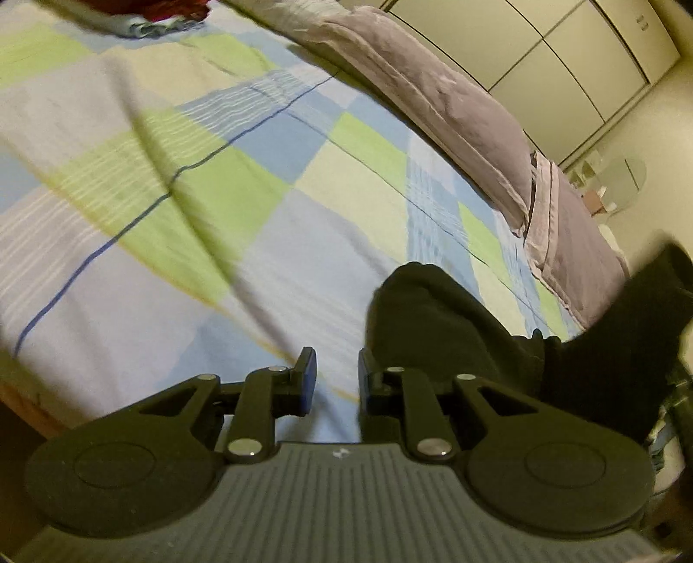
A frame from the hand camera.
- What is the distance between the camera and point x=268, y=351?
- 18.1 cm
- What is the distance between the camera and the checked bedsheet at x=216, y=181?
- 23.1 cm
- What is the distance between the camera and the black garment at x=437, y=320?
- 24.6 cm
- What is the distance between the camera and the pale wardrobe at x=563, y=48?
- 135.9 cm
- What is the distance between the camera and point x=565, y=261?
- 75.0 cm
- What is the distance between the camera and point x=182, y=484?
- 4.5 cm
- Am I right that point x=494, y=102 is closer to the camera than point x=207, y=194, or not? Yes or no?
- No
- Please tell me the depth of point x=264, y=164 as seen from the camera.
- 28.6 cm
